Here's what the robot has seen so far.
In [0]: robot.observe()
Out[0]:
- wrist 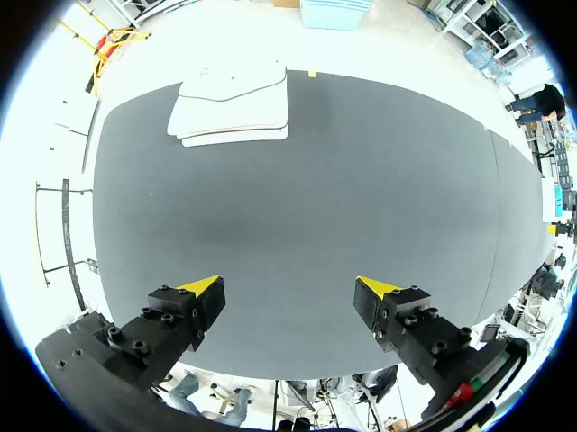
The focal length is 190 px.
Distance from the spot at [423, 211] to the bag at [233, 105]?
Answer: 39.7 centimetres
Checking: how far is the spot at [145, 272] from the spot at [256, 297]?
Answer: 26.4 centimetres
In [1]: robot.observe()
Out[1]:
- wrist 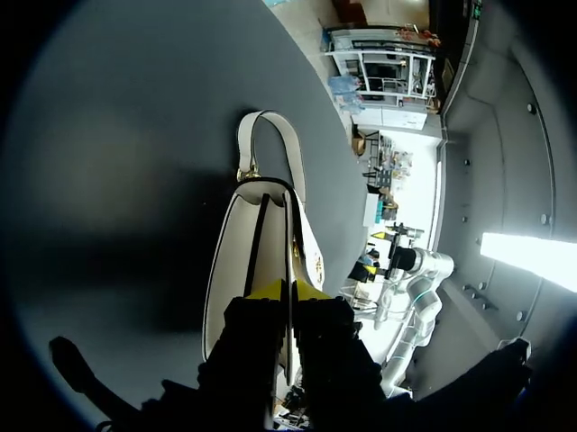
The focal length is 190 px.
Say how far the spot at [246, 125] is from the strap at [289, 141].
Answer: 8.7 centimetres
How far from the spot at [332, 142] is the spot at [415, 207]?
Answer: 604.9 centimetres
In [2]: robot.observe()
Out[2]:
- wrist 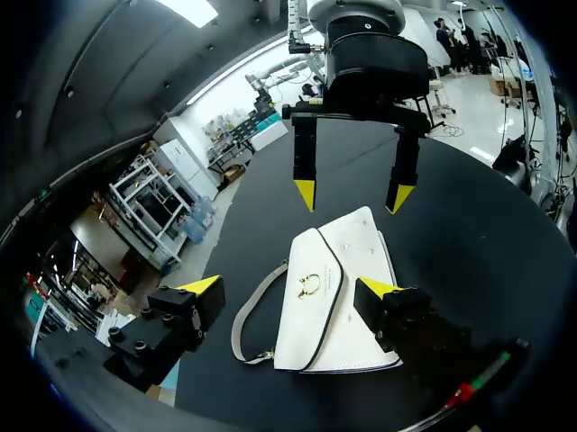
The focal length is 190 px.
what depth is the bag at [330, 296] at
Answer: 18.1 centimetres
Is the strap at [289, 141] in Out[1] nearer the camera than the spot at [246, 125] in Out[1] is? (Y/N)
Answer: N
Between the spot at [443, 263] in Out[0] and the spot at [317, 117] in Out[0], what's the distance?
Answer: 41.8 centimetres
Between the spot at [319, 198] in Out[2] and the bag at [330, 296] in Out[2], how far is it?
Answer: 29.9 centimetres
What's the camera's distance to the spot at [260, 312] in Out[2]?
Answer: 29.0 centimetres
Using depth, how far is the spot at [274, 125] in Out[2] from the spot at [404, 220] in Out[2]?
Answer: 158.4 centimetres
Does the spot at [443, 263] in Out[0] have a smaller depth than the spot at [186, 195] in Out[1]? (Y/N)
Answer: N
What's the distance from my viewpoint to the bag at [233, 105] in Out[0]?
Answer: 24.7 centimetres
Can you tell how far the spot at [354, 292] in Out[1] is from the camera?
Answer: 513.1 centimetres
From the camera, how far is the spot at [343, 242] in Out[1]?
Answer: 76.5 centimetres
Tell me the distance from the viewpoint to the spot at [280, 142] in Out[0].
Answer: 31.5 centimetres
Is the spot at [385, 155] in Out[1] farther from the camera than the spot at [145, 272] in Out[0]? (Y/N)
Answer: Y
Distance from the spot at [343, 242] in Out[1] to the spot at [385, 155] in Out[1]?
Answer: 571.1 centimetres
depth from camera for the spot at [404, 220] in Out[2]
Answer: 26.3 centimetres
